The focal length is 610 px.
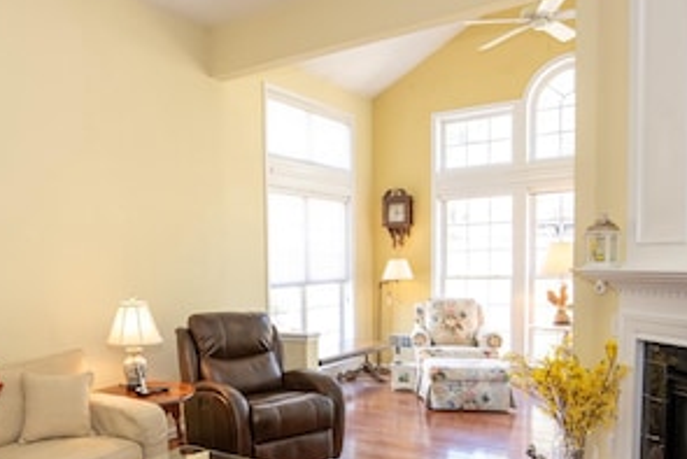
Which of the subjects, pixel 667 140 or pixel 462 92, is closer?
pixel 667 140

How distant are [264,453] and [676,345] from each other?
2.07 meters

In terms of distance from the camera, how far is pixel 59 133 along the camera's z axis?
143 inches

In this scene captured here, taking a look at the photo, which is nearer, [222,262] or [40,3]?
[40,3]

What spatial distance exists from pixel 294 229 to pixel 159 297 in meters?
2.08

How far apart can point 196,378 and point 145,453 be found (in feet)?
2.98

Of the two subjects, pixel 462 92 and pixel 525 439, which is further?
pixel 462 92

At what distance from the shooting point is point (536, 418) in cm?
523

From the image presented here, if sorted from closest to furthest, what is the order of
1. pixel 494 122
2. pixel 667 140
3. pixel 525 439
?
pixel 667 140, pixel 525 439, pixel 494 122

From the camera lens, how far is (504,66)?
6977 millimetres

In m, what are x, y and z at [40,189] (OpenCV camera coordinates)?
(-1.84, -0.24, 3.47)

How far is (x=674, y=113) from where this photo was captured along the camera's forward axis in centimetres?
311

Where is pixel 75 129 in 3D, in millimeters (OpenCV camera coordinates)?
(-1716, -628, 3738)

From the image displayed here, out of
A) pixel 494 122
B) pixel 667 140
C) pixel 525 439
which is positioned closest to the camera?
pixel 667 140

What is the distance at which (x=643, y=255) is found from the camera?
321 centimetres

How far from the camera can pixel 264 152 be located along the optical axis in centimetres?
559

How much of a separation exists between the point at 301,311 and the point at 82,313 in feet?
9.15

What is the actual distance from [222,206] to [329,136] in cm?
213

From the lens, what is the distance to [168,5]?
4484 mm

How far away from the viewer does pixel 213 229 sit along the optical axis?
4.91m

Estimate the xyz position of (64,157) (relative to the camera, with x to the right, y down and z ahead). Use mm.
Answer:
(-1757, -446, 3639)

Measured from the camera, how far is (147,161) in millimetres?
4297

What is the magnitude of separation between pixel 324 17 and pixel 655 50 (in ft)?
6.82
